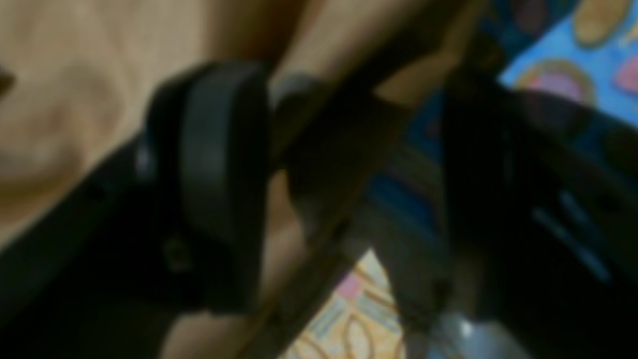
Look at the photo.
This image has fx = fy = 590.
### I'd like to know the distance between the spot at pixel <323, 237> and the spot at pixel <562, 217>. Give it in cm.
My estimate is 7.6 cm.

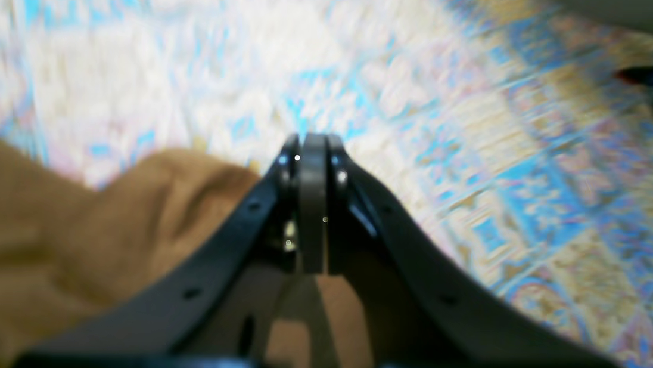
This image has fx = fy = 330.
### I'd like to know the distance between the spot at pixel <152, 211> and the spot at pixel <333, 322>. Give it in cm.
My estimate is 14.4 cm.

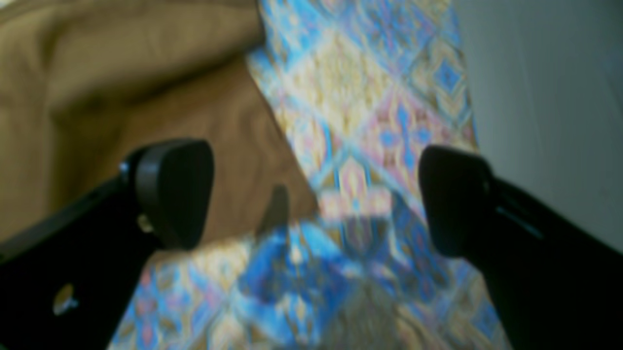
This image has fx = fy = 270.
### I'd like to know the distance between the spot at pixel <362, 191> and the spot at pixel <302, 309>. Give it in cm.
My estimate is 12.0 cm.

